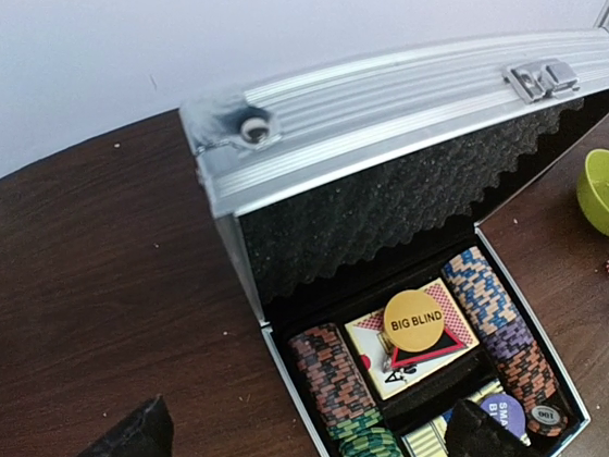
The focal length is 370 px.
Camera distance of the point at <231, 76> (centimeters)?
43.2 cm

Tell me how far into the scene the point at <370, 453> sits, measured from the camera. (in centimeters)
21.1 cm

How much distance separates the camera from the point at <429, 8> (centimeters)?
42.9 cm

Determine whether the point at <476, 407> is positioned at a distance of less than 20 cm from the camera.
yes

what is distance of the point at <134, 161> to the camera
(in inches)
15.1 in

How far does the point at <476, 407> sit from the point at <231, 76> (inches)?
17.6 in

